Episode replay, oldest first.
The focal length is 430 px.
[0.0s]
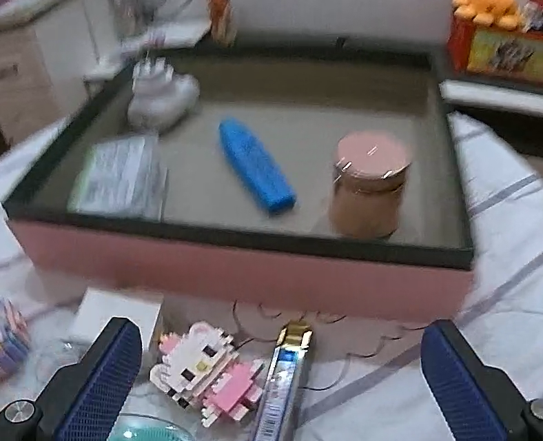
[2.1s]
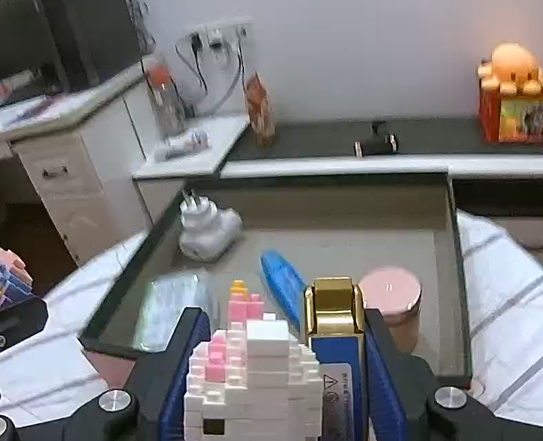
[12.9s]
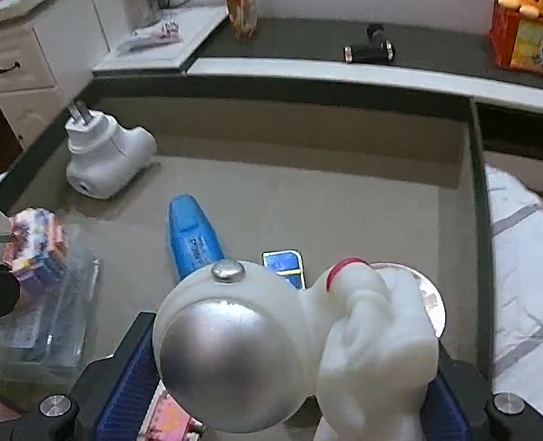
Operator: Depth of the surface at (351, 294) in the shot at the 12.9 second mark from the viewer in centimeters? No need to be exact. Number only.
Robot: 9
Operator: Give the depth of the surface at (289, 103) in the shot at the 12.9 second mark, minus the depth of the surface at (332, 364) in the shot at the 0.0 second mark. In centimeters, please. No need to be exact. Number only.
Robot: 6
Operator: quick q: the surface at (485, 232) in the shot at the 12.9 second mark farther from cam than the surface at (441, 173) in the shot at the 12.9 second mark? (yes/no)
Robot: No.
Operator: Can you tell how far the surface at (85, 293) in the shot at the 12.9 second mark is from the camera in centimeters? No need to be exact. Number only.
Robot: 22
